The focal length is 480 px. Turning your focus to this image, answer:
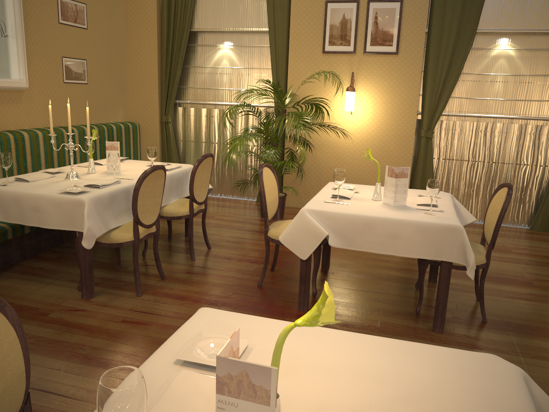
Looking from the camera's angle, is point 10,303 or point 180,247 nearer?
point 10,303

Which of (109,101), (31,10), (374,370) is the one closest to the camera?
(374,370)

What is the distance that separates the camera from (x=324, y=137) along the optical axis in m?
6.18

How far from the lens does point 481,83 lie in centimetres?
576

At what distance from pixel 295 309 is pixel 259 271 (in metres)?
0.78

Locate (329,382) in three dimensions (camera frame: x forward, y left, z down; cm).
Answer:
(125, -15, 46)

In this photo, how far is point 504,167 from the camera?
583cm

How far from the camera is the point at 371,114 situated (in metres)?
5.96

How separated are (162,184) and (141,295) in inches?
33.2

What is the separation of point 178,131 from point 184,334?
18.9 ft

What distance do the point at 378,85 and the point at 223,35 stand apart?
224 centimetres

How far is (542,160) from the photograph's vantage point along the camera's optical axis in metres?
5.70

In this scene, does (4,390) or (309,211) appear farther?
(309,211)

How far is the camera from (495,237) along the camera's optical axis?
3178mm

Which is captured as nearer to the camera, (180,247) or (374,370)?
(374,370)

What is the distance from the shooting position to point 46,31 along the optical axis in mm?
5213

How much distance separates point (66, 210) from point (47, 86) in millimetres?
2679

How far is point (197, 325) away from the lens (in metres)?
1.52

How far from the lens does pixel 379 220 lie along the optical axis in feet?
9.96

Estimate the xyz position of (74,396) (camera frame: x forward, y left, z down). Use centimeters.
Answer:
(235, 99, 94)

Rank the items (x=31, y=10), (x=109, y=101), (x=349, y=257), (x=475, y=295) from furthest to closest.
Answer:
1. (x=109, y=101)
2. (x=31, y=10)
3. (x=349, y=257)
4. (x=475, y=295)

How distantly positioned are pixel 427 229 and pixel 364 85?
3.38m

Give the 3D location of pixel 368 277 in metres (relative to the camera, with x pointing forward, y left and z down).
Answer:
(4.06, -0.80, 0.61)
